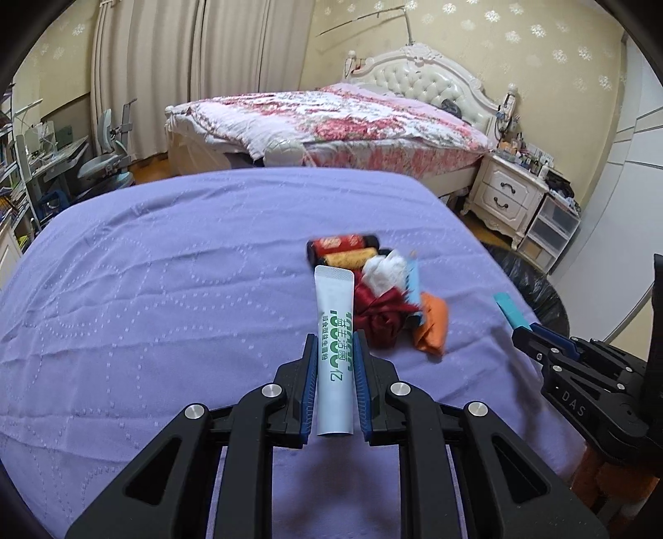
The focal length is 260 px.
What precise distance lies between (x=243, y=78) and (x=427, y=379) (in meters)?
3.113

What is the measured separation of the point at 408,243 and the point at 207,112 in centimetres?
110.2

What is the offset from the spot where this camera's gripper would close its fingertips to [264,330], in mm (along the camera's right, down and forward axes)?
(-51, 3, 48)

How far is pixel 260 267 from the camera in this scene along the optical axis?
0.738 ft

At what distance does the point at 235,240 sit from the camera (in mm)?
248

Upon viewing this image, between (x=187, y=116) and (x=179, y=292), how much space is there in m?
1.336

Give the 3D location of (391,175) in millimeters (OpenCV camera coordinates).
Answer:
(104, -190, 435)

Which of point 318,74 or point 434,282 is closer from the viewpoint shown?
point 434,282

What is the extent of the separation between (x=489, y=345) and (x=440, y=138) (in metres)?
1.166

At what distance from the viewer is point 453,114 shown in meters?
1.589

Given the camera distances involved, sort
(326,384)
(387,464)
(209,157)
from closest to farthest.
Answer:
(326,384) < (387,464) < (209,157)

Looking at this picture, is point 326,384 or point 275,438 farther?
point 326,384

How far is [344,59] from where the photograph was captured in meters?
2.186

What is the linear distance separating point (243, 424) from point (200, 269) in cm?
19.1

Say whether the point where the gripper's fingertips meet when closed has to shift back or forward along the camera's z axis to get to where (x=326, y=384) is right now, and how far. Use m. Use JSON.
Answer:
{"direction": "back", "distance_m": 0.032}

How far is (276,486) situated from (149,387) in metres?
0.106

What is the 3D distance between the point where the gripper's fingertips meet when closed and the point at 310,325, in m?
0.060

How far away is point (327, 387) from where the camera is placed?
9.8 centimetres

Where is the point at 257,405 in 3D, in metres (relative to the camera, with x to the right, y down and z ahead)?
(-0.023, 0.038, 0.067)

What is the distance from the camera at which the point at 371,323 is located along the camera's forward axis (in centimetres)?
17.2

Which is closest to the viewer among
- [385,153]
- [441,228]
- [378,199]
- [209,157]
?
[441,228]

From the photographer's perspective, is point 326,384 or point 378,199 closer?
point 326,384

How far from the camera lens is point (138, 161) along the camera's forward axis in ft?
6.149

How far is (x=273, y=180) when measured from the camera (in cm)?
34.8

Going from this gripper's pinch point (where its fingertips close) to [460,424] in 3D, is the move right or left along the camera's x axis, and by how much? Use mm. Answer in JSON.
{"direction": "right", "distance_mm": 38}

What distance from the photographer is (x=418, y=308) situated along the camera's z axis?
0.178m

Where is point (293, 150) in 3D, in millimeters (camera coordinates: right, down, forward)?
(-91, -281, 503)
